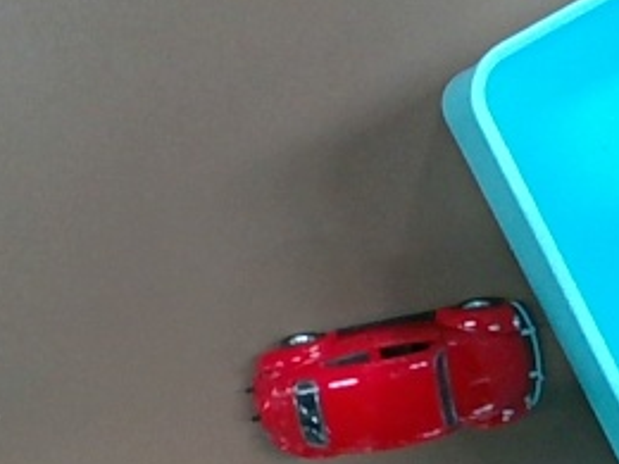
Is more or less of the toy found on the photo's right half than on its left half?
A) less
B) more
B)
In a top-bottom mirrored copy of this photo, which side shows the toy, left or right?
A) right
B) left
A)
